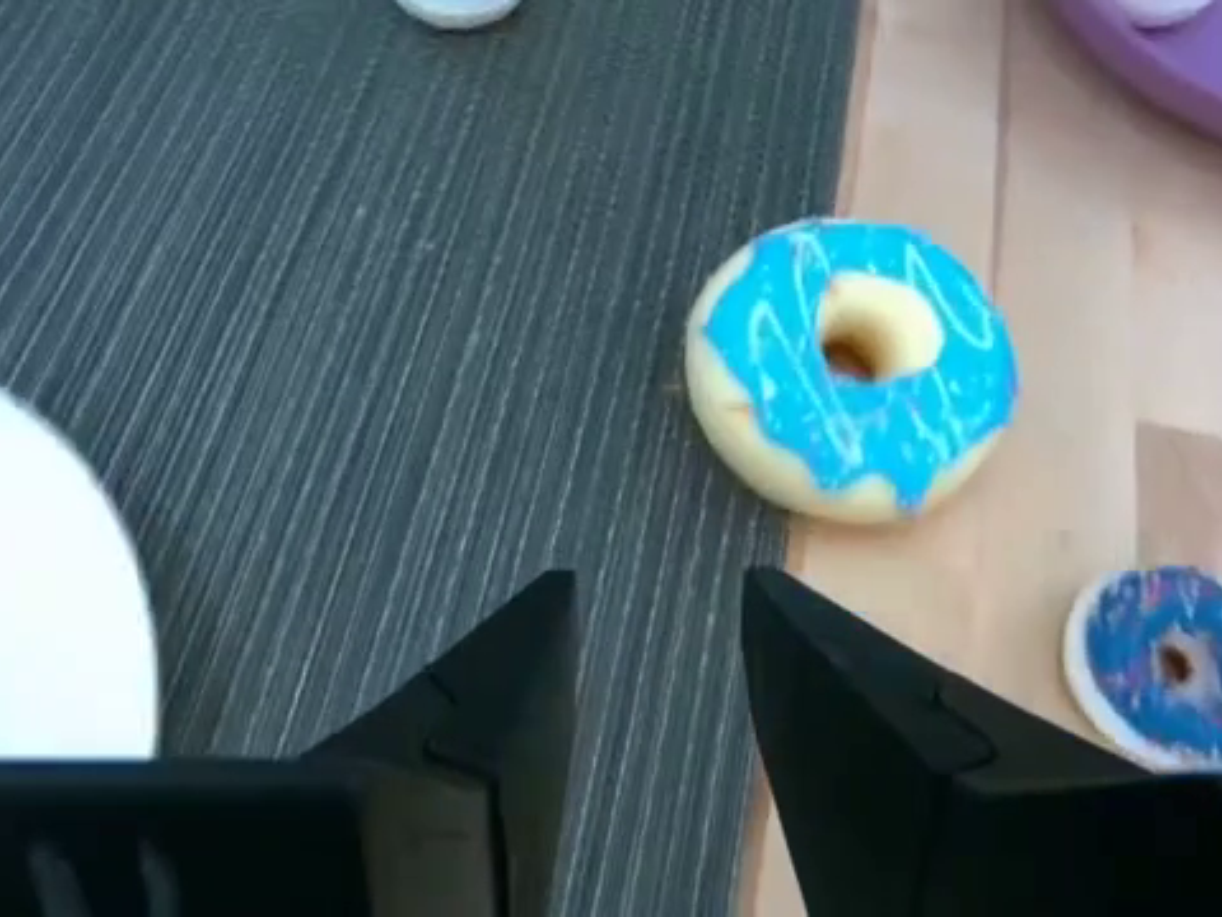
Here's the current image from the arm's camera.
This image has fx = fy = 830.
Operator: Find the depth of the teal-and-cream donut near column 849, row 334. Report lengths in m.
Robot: 0.207 m
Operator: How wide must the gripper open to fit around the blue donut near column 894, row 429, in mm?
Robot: 73 mm
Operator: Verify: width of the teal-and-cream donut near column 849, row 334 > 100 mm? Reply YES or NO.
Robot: NO
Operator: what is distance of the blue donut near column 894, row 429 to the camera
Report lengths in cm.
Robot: 19.1 cm
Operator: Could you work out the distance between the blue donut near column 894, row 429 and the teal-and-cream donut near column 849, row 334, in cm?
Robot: 2.9 cm
